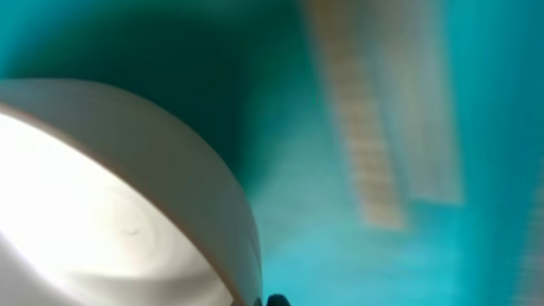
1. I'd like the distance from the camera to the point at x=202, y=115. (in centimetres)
approximately 13.6 centimetres
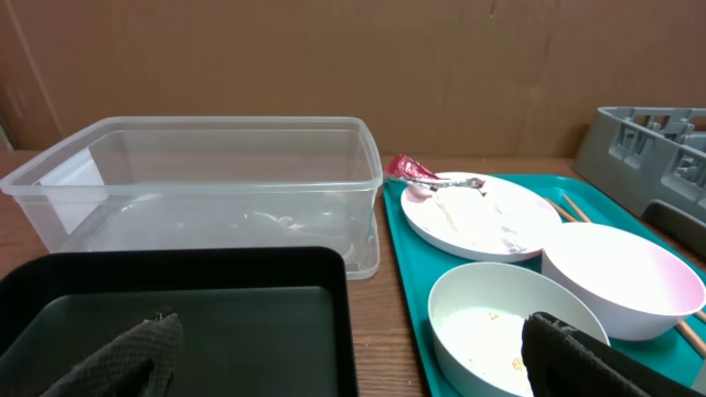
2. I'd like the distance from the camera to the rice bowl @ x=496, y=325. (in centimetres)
approximately 29.5 centimetres
